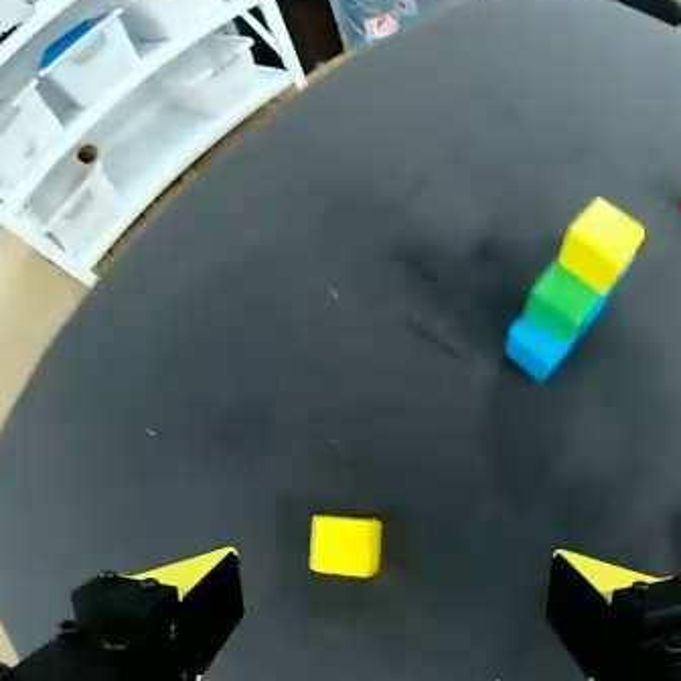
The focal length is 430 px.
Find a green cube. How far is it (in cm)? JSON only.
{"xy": [560, 305], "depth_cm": 20.1}
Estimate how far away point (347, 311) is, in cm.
28.2
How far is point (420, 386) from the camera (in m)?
0.261
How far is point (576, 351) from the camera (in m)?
0.252
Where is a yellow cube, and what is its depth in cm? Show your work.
Location: (343, 544)
Opposite edges: (310, 543), (379, 549)
Apparent size = √((379 − 310)² + (549 − 543)²) = 69 px
Real size ≈ 3.7 cm
Depth = focal length × real size ÷ apparent size = 430 × 3.7 ÷ 69 = 23.1 cm
